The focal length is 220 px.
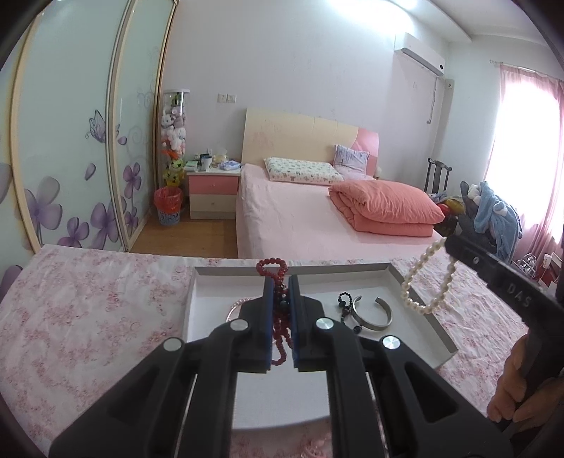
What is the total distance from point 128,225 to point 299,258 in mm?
1329

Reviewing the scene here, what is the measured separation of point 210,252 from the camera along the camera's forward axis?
152.7cm

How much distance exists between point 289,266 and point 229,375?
0.259 m

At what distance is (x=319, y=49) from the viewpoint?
1591 mm

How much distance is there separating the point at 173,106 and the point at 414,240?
84.60 inches

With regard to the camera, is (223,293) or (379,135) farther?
(379,135)

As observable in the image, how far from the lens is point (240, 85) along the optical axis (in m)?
1.679

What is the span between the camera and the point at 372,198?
3.720ft

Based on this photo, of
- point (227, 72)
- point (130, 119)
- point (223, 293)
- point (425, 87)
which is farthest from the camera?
point (425, 87)

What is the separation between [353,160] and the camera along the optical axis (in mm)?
2068

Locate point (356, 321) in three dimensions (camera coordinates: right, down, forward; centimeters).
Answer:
(10.4, 12.5, 26.6)

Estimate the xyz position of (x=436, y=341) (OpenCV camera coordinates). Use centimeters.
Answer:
(22.4, 16.1, 22.2)

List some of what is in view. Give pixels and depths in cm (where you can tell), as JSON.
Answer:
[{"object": "white tray", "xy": [420, 303]}, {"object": "silver cuff", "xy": [375, 314], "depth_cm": 28.4}, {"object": "red bead strand", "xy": [273, 270]}]

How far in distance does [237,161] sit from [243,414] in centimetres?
210.7

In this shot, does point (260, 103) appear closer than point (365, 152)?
Yes

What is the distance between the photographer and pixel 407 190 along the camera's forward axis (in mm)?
1257

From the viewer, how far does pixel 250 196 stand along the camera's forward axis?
4.649 ft

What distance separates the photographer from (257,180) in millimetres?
1660
